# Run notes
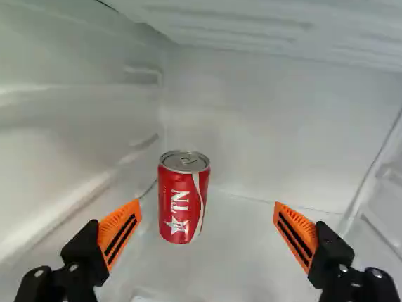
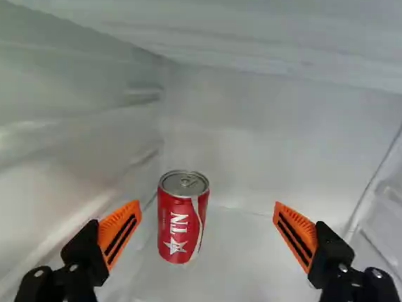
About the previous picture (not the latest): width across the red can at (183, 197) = 2 in
